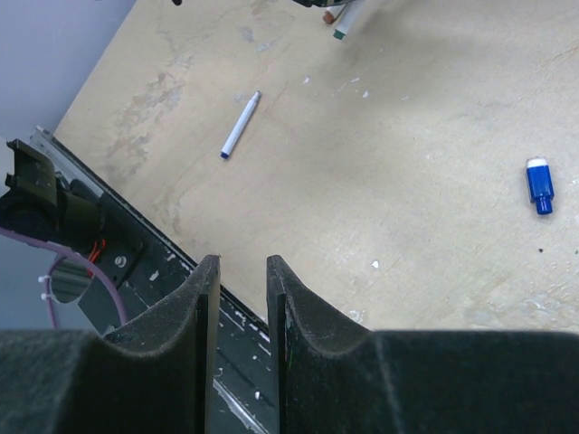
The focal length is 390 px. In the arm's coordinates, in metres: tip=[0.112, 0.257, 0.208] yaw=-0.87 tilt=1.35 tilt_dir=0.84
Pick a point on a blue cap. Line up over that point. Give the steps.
Blue cap: at (542, 202)
Spot straight below the gripper: (378, 327)
Gap right in the image: about 0.124 m
Gap up in the image: about 0.071 m
Image right, in the arm's axes = (cos(yaw), sin(yaw)) = (cos(-0.87), sin(-0.87)) = (0.645, -0.764)
Image up, in the arm's axes = (-sin(yaw), cos(yaw)) = (0.764, 0.645)
Move = gap right * image right + gap up * image up = 0.124 * (0.645, -0.764) + 0.071 * (0.764, 0.645) = (0.134, -0.049) m
Goal = tip + move = (0.112, 0.257) + (0.134, -0.049) = (0.246, 0.208) m
Length of the move = sqrt(0.134^2 + (-0.049)^2) = 0.143 m
Lined up before moving (within 0.02 m)? 0.143 >= 0.02, so no
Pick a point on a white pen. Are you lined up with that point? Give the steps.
White pen: at (238, 128)
Spot straight below the gripper: (378, 327)
Gap right in the image: about -0.118 m
Gap up in the image: about 0.224 m
Image right, in the arm's axes = (cos(yaw), sin(yaw)) = (cos(-0.87), sin(-0.87)) = (0.645, -0.764)
Image up, in the arm's axes = (-sin(yaw), cos(yaw)) = (0.764, 0.645)
Move = gap right * image right + gap up * image up = -0.118 * (0.645, -0.764) + 0.224 * (0.764, 0.645) = (0.095, 0.235) m
Goal = tip + move = (0.112, 0.257) + (0.095, 0.235) = (0.207, 0.492) m
Length of the move = sqrt(0.095^2 + 0.235^2) = 0.253 m
Lined up (within 0.02 m)? 0.253 >= 0.02, so no
